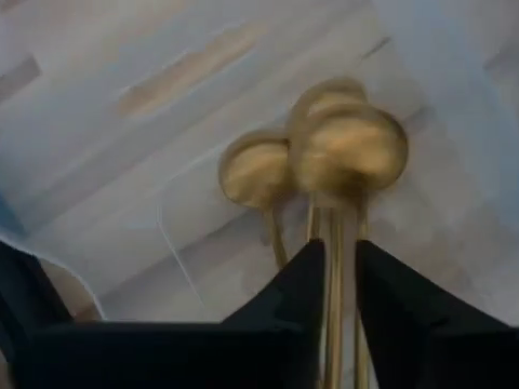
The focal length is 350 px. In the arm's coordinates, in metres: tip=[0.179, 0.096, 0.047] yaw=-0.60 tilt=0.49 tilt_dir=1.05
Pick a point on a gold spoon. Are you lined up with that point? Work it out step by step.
Gold spoon: at (348, 153)
Spot straight below the gripper: (338, 254)
Error right in the image: about 0.003 m
Error up in the image: about 0.040 m
Image right, in the arm's axes = (cos(yaw), sin(yaw)) = (cos(-0.60), sin(-0.60)) = (0.825, -0.565)
Image up, in the arm's axes = (-sin(yaw), cos(yaw)) = (0.565, 0.825)
Move = error right * image right + error up * image up = 0.003 * (0.825, -0.565) + 0.040 * (0.565, 0.825) = (0.025, 0.031) m
Goal = tip + move = (0.179, 0.096) + (0.025, 0.031) = (0.204, 0.127) m
Length of the move = sqrt(0.025^2 + 0.031^2) = 0.040 m
Lined up (within 0.02 m)? 0.040 >= 0.02, so no
